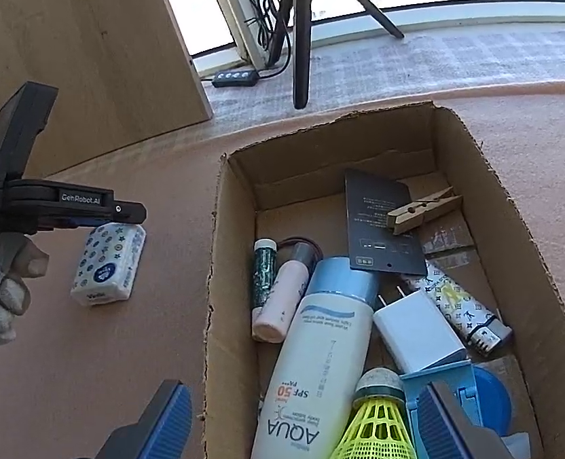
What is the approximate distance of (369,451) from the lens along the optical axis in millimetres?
159

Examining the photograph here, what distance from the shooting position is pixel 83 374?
299 millimetres

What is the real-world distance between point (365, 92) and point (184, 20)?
12.44 inches

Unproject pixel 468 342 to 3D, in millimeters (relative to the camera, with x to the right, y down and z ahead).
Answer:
(106, 63, 216)

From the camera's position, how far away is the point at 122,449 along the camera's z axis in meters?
0.078

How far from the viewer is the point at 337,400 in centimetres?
19.8

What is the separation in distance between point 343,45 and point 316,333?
43.7cm

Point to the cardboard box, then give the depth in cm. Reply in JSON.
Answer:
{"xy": [539, 283], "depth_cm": 17.8}

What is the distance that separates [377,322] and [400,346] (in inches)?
0.87

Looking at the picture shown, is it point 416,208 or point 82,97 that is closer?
point 416,208

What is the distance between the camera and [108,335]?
1.036 ft

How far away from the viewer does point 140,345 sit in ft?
0.985

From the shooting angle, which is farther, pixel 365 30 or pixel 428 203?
pixel 365 30

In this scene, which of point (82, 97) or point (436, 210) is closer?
point (436, 210)

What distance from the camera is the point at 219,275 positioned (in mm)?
242

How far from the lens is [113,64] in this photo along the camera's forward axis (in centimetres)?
45.0

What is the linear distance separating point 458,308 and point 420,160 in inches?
5.21

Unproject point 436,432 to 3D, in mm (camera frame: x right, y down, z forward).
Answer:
(38, 50, 90)
